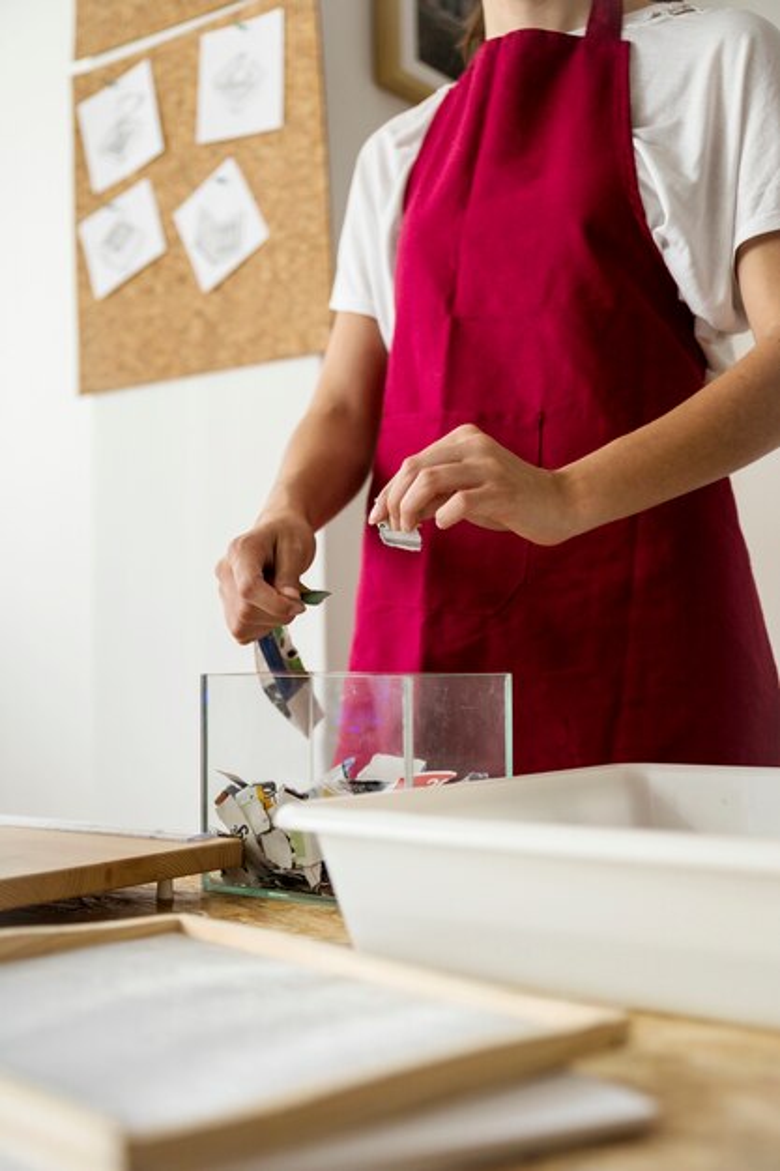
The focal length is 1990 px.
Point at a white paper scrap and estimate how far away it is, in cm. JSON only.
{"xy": [120, 128], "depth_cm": 263.5}
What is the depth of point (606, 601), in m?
1.623
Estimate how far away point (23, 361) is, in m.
2.842
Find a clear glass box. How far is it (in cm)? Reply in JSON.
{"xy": [333, 754], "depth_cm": 133.1}
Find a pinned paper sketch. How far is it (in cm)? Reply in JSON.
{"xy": [242, 79], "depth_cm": 244.8}
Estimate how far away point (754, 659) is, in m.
1.661
